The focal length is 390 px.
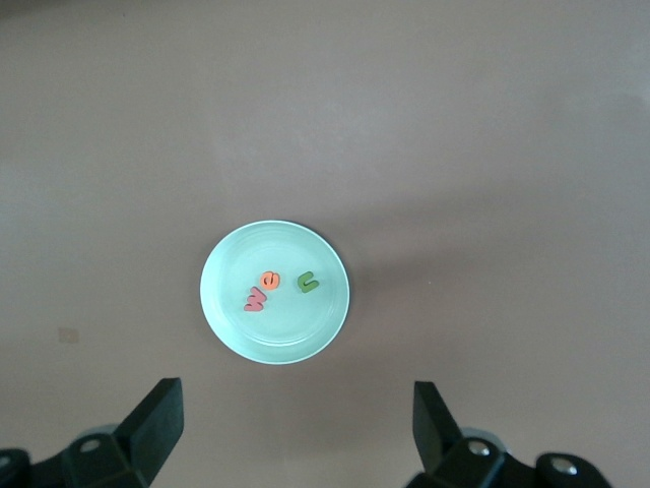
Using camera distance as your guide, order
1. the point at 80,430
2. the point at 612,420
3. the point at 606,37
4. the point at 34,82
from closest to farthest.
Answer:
1. the point at 606,37
2. the point at 34,82
3. the point at 612,420
4. the point at 80,430

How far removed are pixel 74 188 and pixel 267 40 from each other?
32.7 centimetres

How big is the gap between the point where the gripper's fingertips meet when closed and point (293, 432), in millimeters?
477

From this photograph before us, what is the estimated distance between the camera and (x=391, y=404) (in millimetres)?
569

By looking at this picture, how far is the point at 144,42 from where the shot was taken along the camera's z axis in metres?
0.495

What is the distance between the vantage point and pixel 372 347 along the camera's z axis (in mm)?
556

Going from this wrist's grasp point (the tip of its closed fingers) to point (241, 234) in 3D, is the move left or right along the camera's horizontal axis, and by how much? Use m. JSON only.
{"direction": "left", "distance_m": 0.103}

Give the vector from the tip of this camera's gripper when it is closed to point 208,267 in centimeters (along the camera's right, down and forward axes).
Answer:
(-14.7, -3.0, 35.8)

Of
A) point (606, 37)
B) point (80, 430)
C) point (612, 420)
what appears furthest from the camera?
point (80, 430)

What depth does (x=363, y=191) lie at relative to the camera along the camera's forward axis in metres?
0.518

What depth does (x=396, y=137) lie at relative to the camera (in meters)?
0.503

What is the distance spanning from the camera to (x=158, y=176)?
1.722ft

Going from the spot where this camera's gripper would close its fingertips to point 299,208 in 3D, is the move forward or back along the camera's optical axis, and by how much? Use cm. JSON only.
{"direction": "forward", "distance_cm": 36.1}

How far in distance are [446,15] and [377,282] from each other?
0.345 m

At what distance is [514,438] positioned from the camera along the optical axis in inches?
22.44

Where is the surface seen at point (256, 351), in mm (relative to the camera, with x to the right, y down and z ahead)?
(-99, 147, 546)

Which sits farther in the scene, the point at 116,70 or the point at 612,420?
the point at 612,420

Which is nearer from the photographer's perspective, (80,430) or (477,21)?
(477,21)

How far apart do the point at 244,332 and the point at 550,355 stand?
16.95 inches

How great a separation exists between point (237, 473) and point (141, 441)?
57.3cm

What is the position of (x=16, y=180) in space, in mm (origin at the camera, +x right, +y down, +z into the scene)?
(-426, -89, 533)

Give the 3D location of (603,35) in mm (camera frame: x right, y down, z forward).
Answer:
(335, -255, 472)

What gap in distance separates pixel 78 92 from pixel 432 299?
544mm

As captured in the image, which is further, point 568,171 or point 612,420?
point 612,420

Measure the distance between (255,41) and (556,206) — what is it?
44.1 cm

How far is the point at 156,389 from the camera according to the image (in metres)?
0.136

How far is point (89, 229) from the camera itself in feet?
1.777
